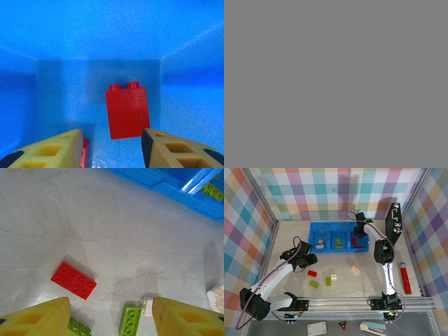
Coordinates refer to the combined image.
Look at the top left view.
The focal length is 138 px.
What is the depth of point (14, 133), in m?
0.111
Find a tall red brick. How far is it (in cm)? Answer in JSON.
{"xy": [127, 112], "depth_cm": 10.7}
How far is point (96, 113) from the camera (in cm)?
13.9
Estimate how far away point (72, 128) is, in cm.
13.9
